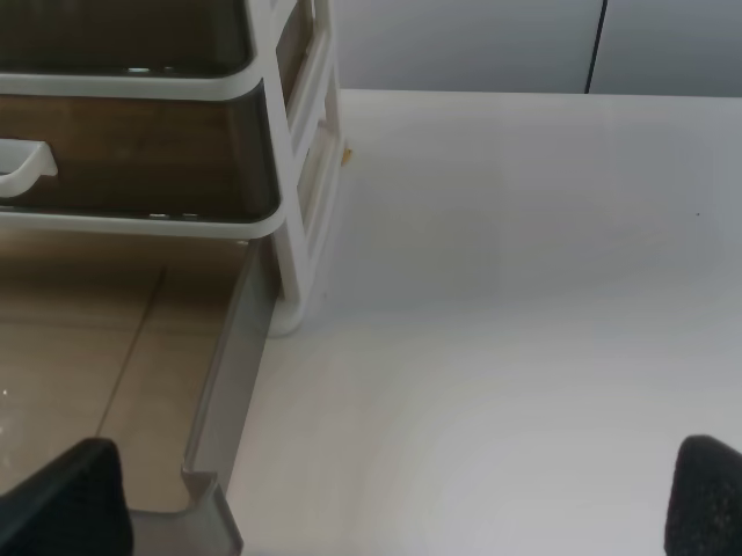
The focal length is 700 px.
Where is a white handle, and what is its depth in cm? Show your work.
Pixel: (27, 161)
Opposite edges: (28, 141), (28, 189)
Apparent span = 189 - 141 = 48 px
Physical span: about 2.4 cm
Depth = focal length * physical span / apparent span = 700 * 2.4 / 48 = 35.0 cm
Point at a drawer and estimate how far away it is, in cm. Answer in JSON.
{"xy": [132, 336], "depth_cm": 45.4}
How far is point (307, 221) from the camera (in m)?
0.464
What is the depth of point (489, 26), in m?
0.673
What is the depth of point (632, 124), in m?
0.598
